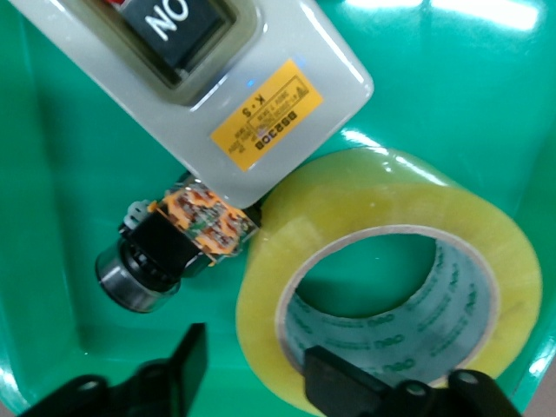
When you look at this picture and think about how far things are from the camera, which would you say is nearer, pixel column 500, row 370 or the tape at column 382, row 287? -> pixel column 500, row 370
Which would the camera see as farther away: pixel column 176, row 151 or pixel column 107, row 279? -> pixel column 107, row 279
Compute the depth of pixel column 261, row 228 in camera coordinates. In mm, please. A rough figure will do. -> around 125 mm
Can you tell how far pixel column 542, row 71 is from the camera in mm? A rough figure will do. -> around 133 mm
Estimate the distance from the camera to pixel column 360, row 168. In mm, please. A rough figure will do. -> around 118 mm
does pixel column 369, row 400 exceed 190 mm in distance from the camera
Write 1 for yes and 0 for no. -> 0
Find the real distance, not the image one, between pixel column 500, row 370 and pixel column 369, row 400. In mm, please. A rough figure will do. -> around 71 mm
